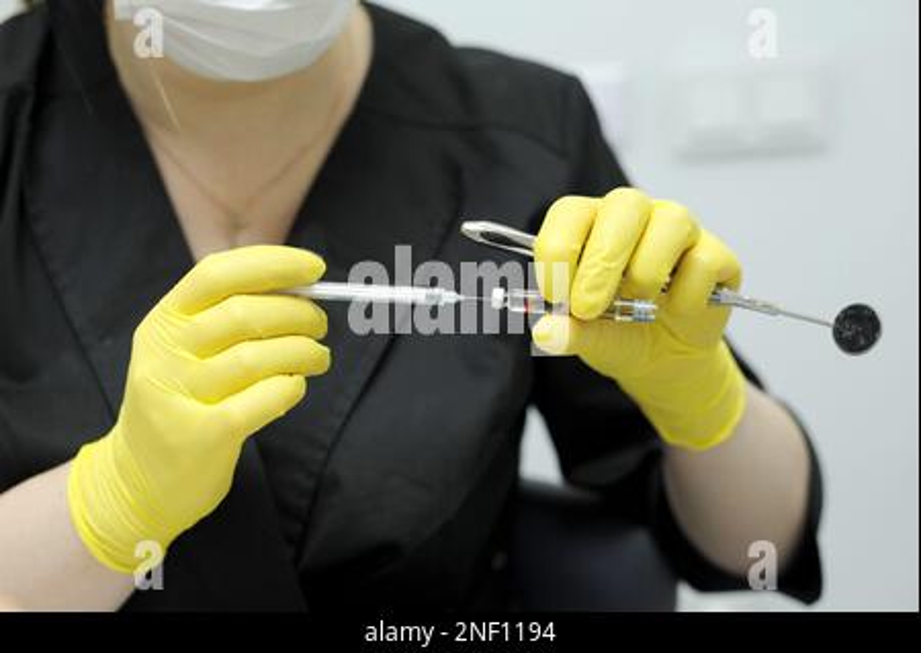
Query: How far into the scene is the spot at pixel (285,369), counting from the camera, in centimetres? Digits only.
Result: 77.1
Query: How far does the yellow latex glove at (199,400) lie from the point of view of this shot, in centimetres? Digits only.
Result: 76.5
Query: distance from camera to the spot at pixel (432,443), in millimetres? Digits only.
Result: 848
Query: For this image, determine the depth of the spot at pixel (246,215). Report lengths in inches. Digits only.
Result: 34.8
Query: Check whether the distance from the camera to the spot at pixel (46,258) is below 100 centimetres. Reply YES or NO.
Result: YES
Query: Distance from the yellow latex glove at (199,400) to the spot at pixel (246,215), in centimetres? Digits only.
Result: 14.6
